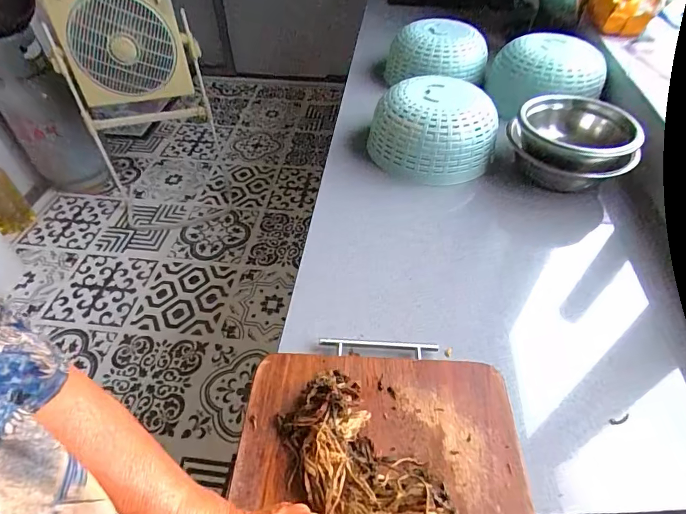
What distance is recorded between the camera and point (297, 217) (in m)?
1.95

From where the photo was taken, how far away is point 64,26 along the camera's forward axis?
4.348ft

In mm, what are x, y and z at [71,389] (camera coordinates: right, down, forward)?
(-178, 87, 276)

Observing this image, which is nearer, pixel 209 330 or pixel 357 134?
pixel 357 134

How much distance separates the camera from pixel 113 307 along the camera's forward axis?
61.78 inches

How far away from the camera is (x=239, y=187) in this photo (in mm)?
2094

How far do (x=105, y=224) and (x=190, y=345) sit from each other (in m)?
0.80

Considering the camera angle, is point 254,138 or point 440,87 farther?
point 254,138

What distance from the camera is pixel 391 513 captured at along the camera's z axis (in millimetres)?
366

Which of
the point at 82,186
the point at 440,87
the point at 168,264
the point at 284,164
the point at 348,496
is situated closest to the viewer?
the point at 348,496

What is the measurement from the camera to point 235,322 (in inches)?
61.13

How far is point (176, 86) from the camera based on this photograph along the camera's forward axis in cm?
157.2

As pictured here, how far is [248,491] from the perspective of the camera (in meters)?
0.39

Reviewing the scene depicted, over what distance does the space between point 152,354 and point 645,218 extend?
1.44 m

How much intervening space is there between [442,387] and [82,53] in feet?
5.14

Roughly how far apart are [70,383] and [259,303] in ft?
4.39

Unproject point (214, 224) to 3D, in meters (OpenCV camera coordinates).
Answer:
(-0.586, -0.150, 1.925)

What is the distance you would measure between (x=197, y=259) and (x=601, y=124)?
1504 millimetres

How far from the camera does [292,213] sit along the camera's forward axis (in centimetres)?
197.4

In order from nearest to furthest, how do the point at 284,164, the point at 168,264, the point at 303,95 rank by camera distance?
the point at 168,264 → the point at 284,164 → the point at 303,95

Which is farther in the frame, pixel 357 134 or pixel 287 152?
pixel 287 152

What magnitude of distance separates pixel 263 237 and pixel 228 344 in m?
0.53

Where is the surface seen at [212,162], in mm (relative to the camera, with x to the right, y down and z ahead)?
(-698, -504, 2244)
